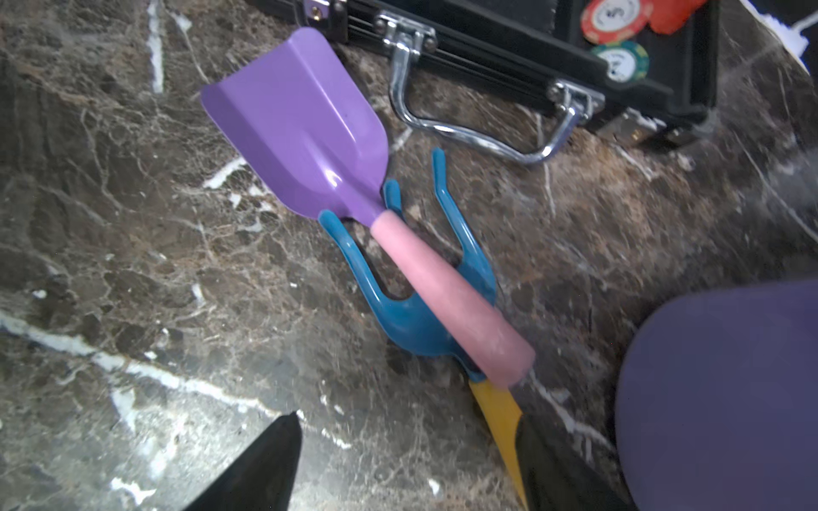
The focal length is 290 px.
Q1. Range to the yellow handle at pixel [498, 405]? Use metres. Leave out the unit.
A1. 0.149

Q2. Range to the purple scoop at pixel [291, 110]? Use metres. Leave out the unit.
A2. 0.155

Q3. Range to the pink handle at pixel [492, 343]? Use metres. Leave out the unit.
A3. 0.133

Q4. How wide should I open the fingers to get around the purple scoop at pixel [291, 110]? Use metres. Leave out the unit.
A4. 0.068

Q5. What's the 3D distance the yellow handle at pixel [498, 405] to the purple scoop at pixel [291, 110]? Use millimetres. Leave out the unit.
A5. 183

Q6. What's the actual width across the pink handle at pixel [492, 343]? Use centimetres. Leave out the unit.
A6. 2.2

